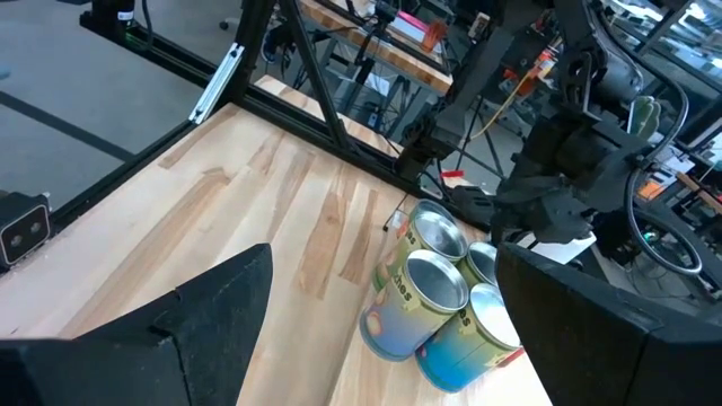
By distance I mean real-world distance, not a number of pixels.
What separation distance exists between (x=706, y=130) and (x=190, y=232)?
491.0 centimetres

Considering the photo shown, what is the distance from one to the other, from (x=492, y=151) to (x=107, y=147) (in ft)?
9.827

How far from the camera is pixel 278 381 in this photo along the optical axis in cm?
34.1

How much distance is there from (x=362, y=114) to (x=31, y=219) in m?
2.509

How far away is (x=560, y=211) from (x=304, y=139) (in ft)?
1.462

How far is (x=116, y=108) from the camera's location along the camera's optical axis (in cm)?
182.5

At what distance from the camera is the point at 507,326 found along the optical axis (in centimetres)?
33.5

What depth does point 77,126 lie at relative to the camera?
5.333ft

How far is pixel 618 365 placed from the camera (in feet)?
0.211

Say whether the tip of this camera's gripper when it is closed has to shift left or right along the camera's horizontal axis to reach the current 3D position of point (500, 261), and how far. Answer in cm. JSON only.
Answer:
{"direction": "right", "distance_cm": 3.1}

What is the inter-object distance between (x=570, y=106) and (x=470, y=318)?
0.247 m

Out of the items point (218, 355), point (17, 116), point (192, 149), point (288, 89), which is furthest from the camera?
point (17, 116)

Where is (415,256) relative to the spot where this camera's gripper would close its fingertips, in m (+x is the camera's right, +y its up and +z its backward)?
(0.045, -0.034, -0.246)

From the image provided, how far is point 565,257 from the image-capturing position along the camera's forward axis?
1.965 feet

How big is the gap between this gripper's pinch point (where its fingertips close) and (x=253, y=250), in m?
0.040

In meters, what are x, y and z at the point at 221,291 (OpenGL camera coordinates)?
(-0.028, -0.018, -0.075)

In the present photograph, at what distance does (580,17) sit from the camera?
15.97 inches

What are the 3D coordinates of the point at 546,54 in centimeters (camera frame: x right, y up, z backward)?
(182.3, 142.3, -352.3)

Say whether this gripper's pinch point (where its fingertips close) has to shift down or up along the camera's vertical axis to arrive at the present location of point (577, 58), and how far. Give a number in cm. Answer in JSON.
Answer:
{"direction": "up", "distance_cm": 17.5}

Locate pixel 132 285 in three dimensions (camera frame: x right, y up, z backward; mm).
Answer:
(-214, -80, -347)

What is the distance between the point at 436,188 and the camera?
0.736m

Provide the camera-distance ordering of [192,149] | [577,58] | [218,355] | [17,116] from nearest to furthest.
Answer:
[218,355]
[577,58]
[192,149]
[17,116]

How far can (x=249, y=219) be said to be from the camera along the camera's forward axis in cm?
47.8

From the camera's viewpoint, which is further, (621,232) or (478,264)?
(621,232)

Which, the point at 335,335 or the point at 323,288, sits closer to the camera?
the point at 335,335

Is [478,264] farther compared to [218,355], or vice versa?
[478,264]

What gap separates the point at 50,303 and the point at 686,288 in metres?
4.227
